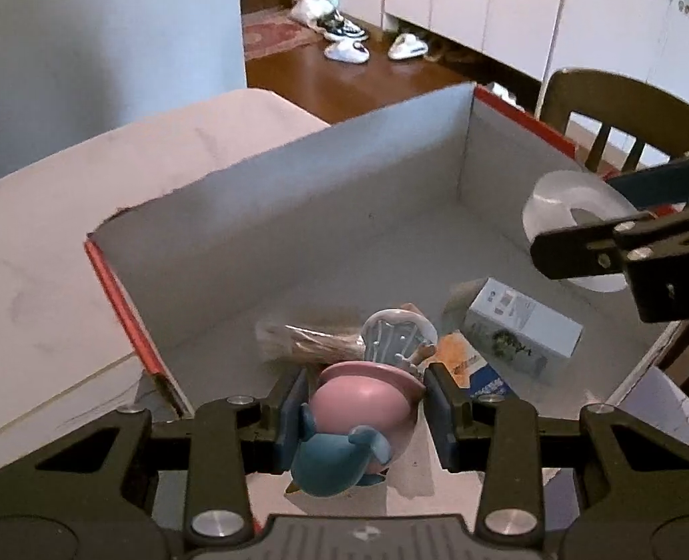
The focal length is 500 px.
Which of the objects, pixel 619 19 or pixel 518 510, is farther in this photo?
pixel 619 19

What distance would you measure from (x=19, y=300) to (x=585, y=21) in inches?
73.41

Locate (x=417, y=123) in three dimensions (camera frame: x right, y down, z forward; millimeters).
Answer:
(48, -104, 319)

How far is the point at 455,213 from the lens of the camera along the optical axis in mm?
388

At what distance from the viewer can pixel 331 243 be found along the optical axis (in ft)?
1.108

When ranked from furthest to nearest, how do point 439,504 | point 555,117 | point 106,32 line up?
point 106,32 > point 555,117 > point 439,504

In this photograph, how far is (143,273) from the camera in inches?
9.90

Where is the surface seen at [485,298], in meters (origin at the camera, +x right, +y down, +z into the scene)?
(0.086, 0.011, 0.296)

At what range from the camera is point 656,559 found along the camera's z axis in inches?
1.82

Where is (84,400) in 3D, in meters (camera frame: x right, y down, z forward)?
(-0.166, 0.078, 0.281)

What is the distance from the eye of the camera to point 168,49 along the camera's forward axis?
103.9cm

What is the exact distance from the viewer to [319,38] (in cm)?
241.4

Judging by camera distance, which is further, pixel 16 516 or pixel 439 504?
pixel 439 504

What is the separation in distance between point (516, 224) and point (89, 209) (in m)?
0.359

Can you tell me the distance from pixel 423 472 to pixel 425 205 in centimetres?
20.5

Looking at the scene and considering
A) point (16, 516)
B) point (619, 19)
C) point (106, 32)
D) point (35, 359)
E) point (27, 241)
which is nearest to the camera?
point (16, 516)

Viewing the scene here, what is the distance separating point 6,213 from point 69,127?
73.9cm

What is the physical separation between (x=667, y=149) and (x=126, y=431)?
2.226 feet

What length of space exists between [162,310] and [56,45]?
3.069 feet

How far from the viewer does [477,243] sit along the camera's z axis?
0.367 meters

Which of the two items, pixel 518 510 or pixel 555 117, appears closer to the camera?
pixel 518 510

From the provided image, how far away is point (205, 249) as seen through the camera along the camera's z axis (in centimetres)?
27.1

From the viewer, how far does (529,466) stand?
7.4 centimetres
